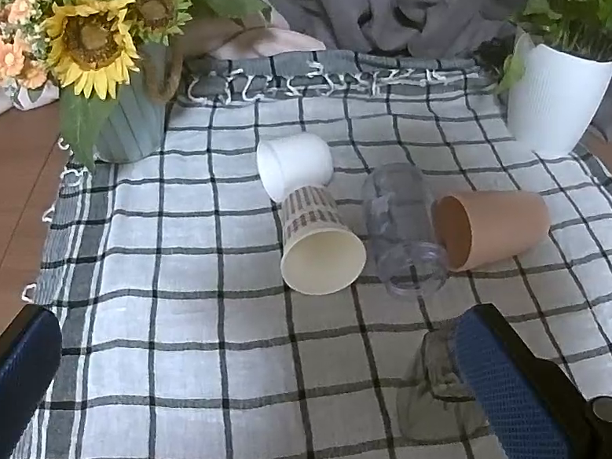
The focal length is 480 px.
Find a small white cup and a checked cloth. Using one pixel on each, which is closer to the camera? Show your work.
Small white cup: at (295, 167), depth ~ 47.8 cm
Checked cloth: at (225, 369), depth ~ 36.8 cm
Compare the depths: 36.8 < 47.8
Closer to the camera: checked cloth
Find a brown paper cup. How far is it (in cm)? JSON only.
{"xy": [492, 229], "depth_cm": 39.1}
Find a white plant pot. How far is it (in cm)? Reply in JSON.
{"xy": [558, 98], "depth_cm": 49.3}
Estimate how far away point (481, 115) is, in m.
0.62
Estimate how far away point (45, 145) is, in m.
0.62
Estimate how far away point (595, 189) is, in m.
0.50
